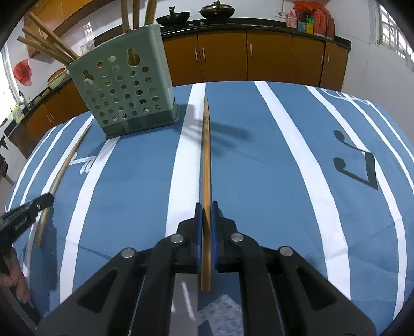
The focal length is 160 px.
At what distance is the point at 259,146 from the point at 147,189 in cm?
12.9

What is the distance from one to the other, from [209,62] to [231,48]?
0.725 feet

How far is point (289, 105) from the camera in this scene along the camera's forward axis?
0.749 feet

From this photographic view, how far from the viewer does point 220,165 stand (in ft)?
0.53

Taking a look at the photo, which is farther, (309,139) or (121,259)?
(309,139)

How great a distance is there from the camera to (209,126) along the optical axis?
0.666 feet

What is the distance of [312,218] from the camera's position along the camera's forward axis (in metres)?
0.11

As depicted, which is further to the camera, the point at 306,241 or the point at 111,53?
the point at 111,53

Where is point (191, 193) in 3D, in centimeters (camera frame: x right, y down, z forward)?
(-1.4, 2.3, 14.5)

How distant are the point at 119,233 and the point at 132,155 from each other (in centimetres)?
10.3

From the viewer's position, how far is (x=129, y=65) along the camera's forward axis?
5.59 inches

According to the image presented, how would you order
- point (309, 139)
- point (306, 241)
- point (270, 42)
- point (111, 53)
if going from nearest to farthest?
1. point (306, 241)
2. point (111, 53)
3. point (309, 139)
4. point (270, 42)

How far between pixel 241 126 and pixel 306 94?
0.656 feet

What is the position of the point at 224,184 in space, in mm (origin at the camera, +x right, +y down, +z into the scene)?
(17, 15, 146)

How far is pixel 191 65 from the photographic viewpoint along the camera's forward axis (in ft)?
3.56

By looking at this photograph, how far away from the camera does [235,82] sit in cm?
29.9

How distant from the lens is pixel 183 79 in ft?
3.88
